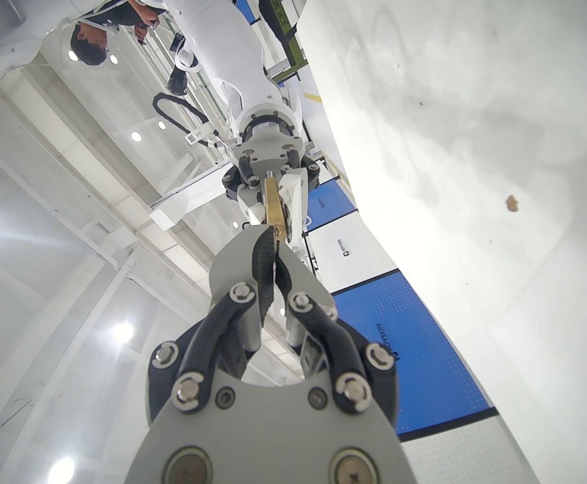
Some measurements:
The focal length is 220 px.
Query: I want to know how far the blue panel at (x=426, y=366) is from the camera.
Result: About 176.2 cm from the camera.
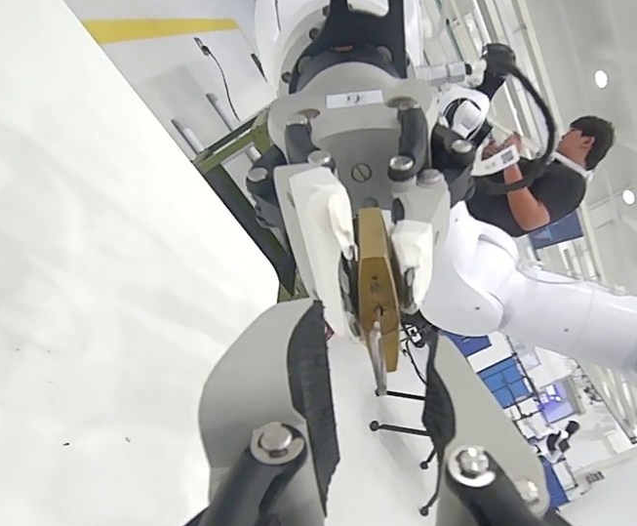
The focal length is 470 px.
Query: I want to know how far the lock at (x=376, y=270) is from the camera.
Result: About 13.3 cm from the camera.
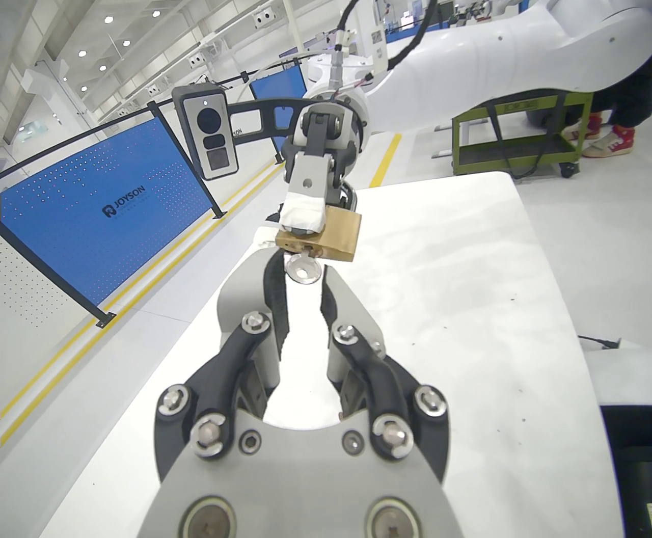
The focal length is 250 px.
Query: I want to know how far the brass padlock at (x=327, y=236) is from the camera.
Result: About 13.2 cm from the camera.
